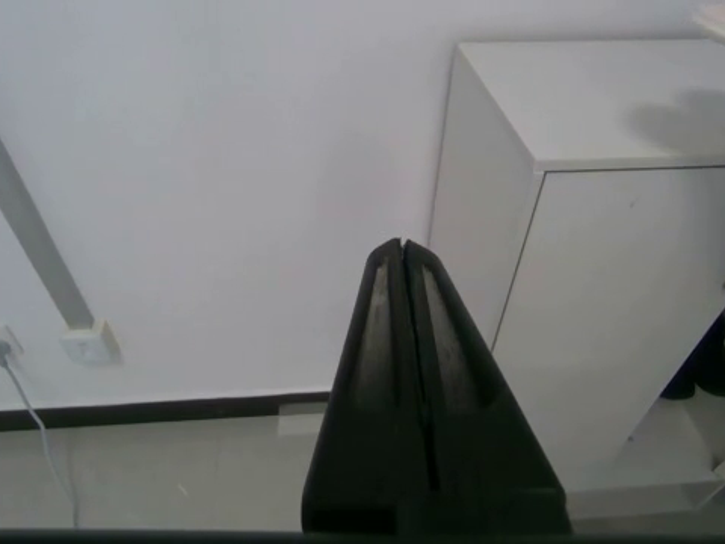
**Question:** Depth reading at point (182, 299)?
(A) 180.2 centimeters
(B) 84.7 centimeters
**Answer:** B

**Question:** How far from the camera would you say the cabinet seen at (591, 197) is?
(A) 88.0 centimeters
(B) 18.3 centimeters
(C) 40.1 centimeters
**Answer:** C

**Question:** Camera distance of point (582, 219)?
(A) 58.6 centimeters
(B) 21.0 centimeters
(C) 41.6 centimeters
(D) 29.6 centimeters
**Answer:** C

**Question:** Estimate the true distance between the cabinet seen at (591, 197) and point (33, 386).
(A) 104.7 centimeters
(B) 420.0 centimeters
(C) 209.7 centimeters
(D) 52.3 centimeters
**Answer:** A

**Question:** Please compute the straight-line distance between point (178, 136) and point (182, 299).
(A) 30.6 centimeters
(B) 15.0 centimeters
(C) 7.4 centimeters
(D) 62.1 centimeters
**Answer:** A

